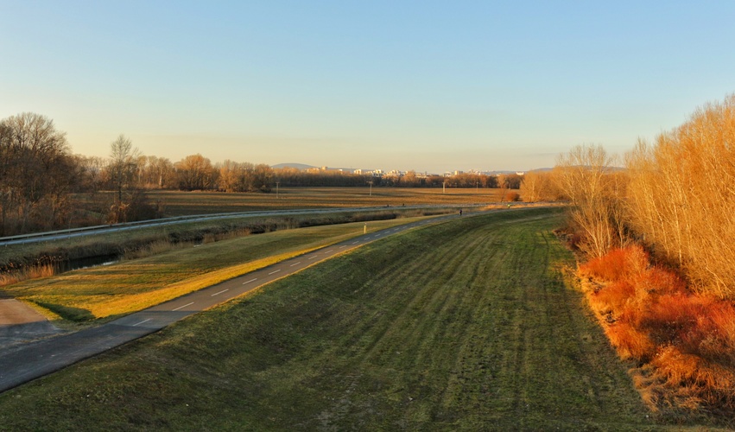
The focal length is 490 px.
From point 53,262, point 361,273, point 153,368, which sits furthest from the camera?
point 53,262

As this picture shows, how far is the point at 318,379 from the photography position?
1558cm

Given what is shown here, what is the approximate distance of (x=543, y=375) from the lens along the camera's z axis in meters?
16.8

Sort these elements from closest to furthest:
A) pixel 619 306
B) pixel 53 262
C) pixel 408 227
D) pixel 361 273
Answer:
pixel 619 306
pixel 361 273
pixel 53 262
pixel 408 227

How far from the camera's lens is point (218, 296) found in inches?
856

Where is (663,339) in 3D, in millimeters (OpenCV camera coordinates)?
(11226, 4664, 18641)

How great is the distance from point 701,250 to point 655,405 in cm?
1153

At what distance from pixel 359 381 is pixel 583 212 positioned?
33.1 m

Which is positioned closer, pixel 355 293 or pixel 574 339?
pixel 574 339

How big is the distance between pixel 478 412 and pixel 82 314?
17359 millimetres

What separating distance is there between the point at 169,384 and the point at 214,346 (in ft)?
10.9

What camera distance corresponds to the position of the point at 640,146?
38.4 meters

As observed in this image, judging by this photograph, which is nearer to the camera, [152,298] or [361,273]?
[152,298]

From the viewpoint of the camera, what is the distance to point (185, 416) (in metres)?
11.6

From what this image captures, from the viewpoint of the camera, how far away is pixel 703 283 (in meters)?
23.0

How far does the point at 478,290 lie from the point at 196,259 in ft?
68.1

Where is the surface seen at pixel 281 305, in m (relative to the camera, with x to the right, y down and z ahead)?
(-3.75, 3.88, 21.36)

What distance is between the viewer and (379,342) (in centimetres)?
1969

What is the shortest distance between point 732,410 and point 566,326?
30.8 feet

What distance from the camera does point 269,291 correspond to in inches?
882

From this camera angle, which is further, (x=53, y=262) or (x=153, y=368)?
(x=53, y=262)

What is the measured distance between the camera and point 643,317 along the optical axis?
21094 mm

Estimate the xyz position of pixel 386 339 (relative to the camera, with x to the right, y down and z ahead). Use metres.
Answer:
(0.78, 5.04, 20.14)
